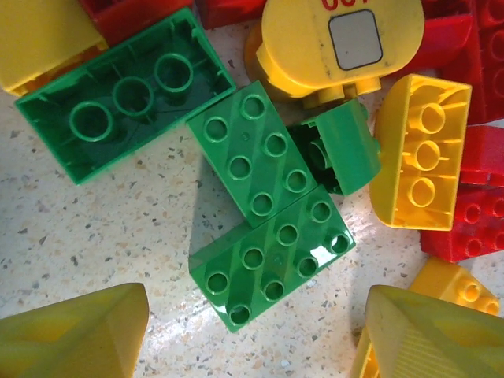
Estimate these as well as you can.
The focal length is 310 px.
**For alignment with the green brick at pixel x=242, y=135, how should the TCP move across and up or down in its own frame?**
To line the gripper up with the green brick at pixel x=242, y=135 in its own frame, it should move 0.6 centimeters to the left and 3.8 centimeters up.

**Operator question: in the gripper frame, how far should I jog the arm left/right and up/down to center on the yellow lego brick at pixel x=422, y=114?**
Move the gripper 7.1 centimeters to the right and 4.2 centimeters up.

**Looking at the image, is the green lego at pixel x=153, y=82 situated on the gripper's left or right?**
Left, judging by the image.

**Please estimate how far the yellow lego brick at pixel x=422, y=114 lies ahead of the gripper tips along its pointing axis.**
6.6 centimeters or so.

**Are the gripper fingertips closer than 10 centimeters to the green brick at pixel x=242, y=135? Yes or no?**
Yes

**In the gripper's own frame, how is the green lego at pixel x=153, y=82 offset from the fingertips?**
The fingertips will meet the green lego at pixel x=153, y=82 after a gripper-frame move of 3.9 centimeters to the left, 5.7 centimeters up and 5.0 centimeters forward.

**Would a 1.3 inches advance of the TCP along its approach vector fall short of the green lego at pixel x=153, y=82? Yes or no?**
Yes

